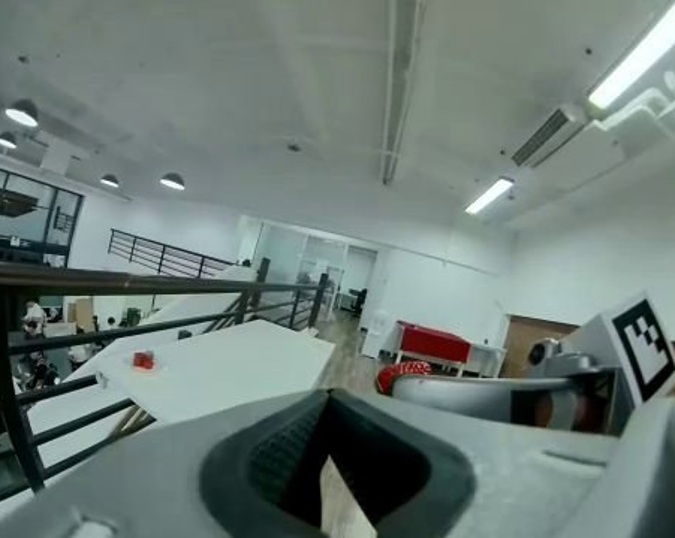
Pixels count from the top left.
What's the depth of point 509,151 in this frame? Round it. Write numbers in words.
twelve feet
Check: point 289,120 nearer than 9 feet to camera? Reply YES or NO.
NO
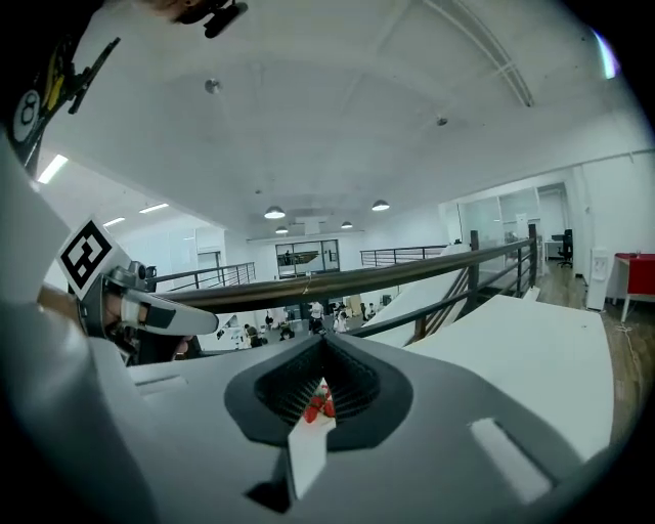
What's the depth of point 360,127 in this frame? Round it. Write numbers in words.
twelve feet
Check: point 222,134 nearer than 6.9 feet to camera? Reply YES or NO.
NO
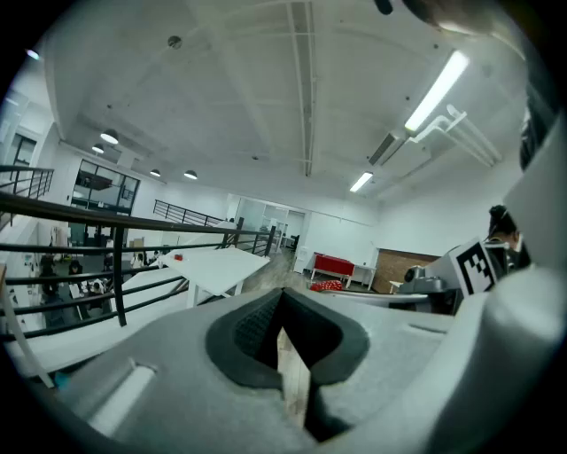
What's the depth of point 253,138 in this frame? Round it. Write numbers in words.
sixteen feet
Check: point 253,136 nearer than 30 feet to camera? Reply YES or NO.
YES
